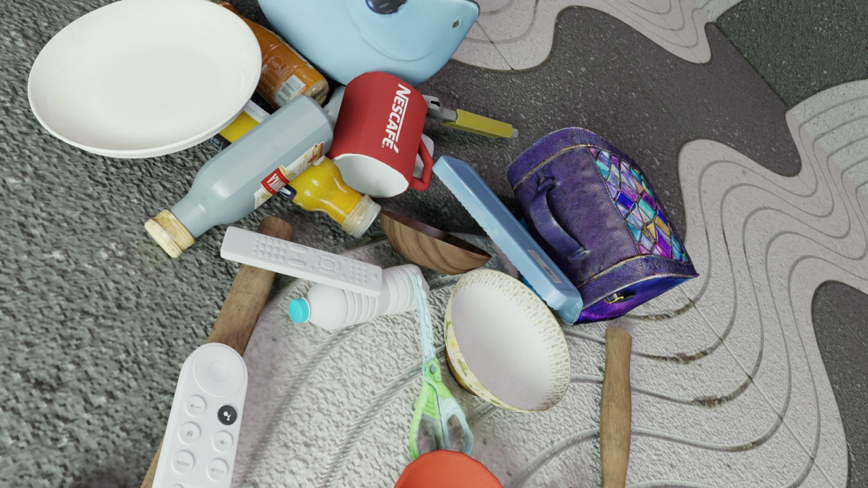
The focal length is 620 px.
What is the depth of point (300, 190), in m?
0.56
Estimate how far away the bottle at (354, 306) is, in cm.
54.7
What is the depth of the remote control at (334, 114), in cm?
71.4
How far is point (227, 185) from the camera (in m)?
0.48
